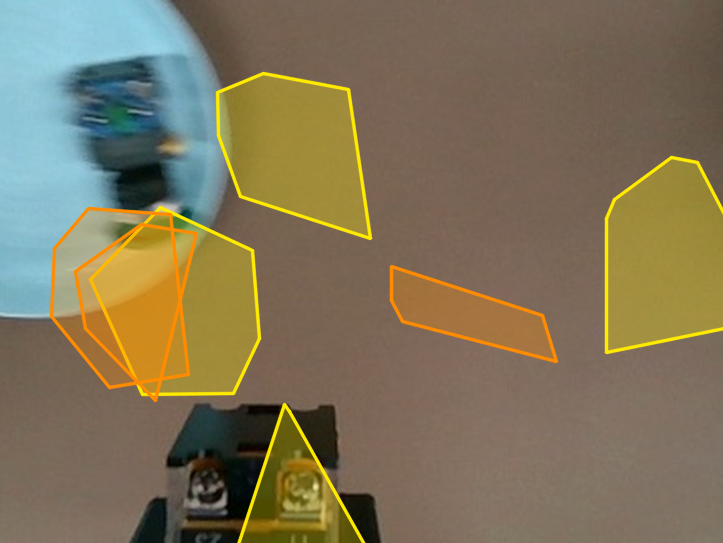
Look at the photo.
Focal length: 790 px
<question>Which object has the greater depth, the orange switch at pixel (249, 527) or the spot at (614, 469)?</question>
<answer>Depth comparison of the orange switch at pixel (249, 527) and the spot at (614, 469): the farther is the spot at (614, 469).</answer>
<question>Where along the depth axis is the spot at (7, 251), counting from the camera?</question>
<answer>The estimated depth of the spot at (7, 251) from the camera is 364 mm.</answer>
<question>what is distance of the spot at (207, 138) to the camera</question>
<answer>From the viewpoint of this photo, the spot at (207, 138) is 341 mm away.</answer>
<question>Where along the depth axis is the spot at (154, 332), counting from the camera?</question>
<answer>The spot at (154, 332) appears at a camera distance of 404 mm.</answer>
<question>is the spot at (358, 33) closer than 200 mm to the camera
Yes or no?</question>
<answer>No.</answer>
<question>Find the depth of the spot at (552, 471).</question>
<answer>The range from the camera to the spot at (552, 471) is 499 mm.</answer>
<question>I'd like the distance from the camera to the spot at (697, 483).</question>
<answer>In camera coordinates, the spot at (697, 483) has a depth of 523 mm.</answer>
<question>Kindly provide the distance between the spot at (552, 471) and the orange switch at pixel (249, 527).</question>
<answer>As the crow flies, the spot at (552, 471) to the orange switch at pixel (249, 527) is 406 mm.</answer>
